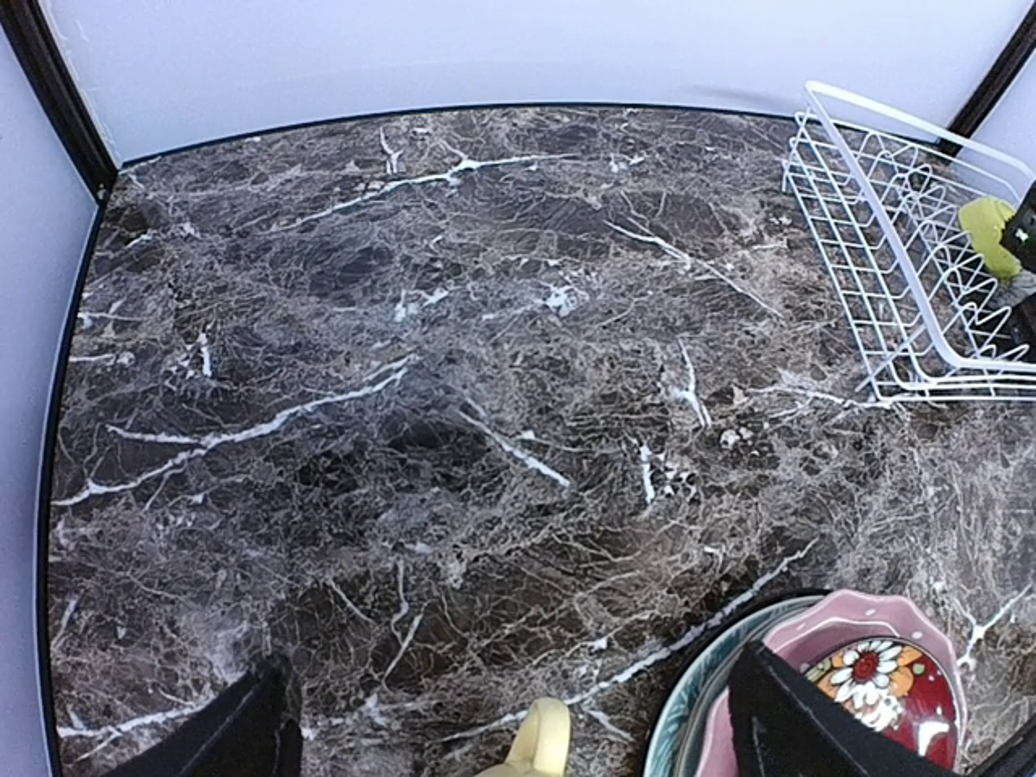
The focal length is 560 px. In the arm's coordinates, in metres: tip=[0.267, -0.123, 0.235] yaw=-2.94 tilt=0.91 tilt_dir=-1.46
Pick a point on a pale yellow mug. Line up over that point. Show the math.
Pale yellow mug: pixel (538, 753)
Going straight down, the gripper lands at: (470, 667)
Error right in the picture ≈ 0.024 m
Error up in the picture ≈ -0.037 m
Picture right, in the arm's axes = (cos(yaw), sin(yaw)) = (cos(-2.94), sin(-2.94)) = (-0.980, -0.200)
Picture up, in the arm's axes = (-sin(yaw), cos(yaw)) = (0.200, -0.980)
Move = error right × picture right + error up × picture up = 0.024 × (-0.980, -0.200) + (-0.037) × (0.200, -0.980) = (-0.031, 0.031) m
Goal = tip + move = (0.267, -0.123) + (-0.031, 0.031) = (0.236, -0.092) m
Distance to move = √((-0.031)² + 0.031²) = 0.044 m
Lined up already (within 0.02 m)? 0.044 ≥ 0.02, so no
